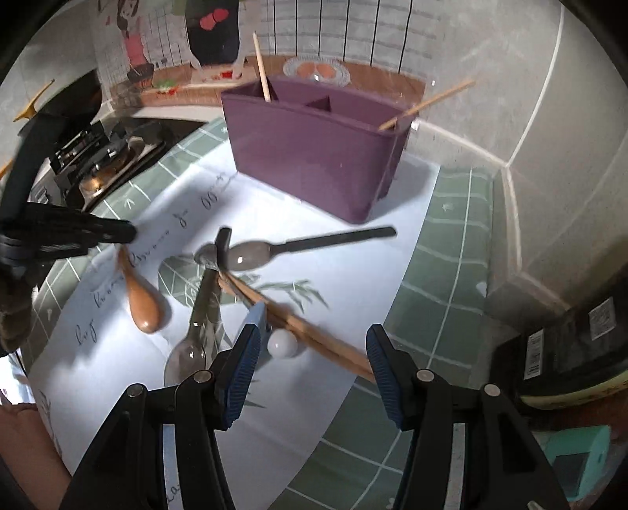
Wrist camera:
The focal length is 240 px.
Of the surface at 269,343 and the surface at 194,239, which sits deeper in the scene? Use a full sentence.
Ranking the surface at 269,343 and the surface at 194,239 by depth, the farther comes out as the surface at 194,239.
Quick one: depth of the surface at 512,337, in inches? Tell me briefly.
The depth of the surface at 512,337 is 6.7 inches.
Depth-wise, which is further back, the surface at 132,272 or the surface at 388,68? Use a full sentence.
Of the surface at 132,272 and the surface at 388,68, the more remote from the camera is the surface at 388,68.
